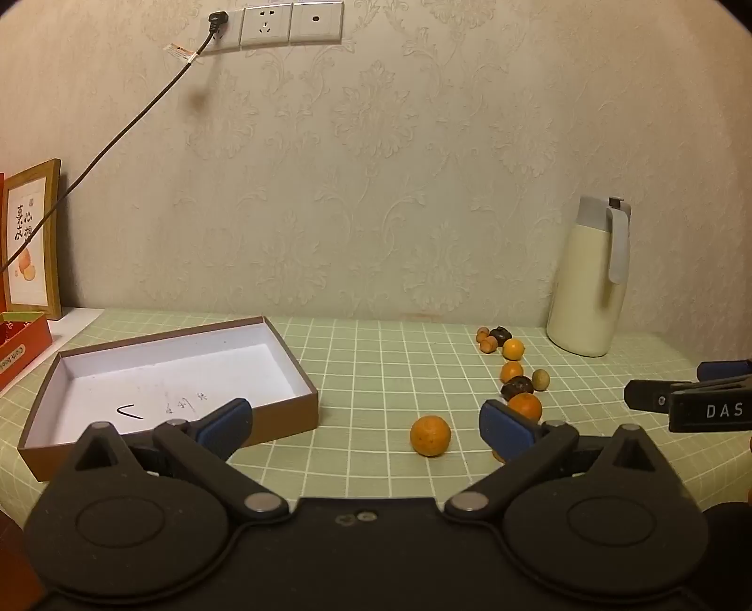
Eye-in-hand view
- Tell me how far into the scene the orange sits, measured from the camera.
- Roughly 30.9 centimeters
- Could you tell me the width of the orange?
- Roughly 4.0 centimeters
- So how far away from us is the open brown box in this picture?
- Roughly 40.3 centimeters
